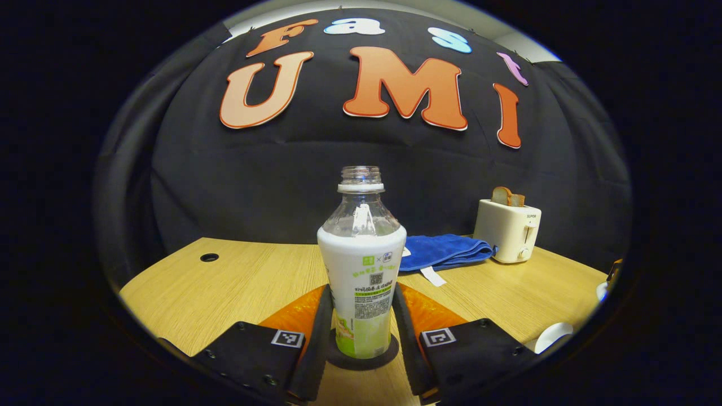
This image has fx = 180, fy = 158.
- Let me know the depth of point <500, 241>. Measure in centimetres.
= 34.3
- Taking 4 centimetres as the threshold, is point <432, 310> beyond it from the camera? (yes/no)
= Yes
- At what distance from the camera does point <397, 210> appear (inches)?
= 18.0
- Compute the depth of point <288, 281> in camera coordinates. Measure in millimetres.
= 287
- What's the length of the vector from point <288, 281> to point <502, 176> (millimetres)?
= 695
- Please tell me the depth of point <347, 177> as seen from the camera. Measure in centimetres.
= 10.1
